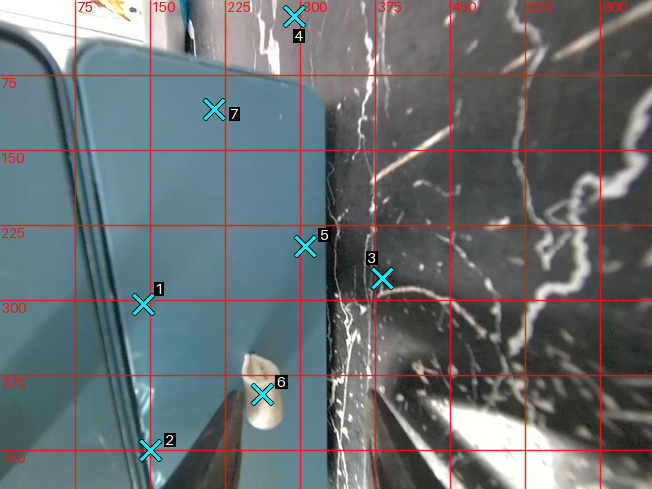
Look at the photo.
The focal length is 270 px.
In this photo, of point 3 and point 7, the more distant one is point 3.
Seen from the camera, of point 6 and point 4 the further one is point 4.
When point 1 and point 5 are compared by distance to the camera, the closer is point 1.
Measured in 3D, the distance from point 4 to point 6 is 132 mm.
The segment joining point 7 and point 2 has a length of 94 mm.
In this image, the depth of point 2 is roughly 77 mm.
